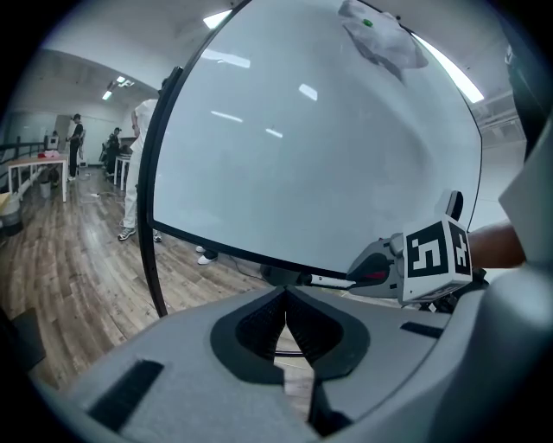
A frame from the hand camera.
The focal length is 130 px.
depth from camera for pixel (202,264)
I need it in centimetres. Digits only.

121.0

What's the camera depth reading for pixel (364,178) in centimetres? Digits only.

21.5

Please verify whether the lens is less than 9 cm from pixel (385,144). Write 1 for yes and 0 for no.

0

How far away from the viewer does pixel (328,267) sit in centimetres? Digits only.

26.6

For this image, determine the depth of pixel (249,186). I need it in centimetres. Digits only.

20.8

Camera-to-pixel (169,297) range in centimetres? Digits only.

75.7

